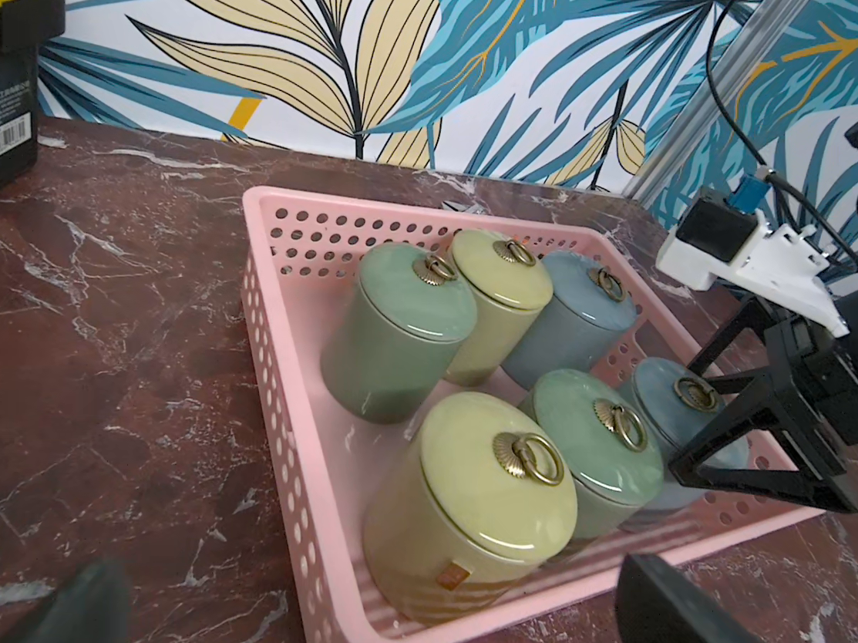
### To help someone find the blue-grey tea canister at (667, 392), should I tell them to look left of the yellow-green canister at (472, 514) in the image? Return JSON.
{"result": "no"}

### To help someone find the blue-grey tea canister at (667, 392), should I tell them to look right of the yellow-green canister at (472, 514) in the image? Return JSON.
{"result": "yes"}

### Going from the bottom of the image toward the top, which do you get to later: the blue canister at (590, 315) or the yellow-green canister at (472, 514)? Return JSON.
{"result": "the blue canister"}

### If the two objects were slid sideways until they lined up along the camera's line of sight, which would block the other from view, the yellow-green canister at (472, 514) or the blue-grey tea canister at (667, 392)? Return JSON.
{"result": "the yellow-green canister"}

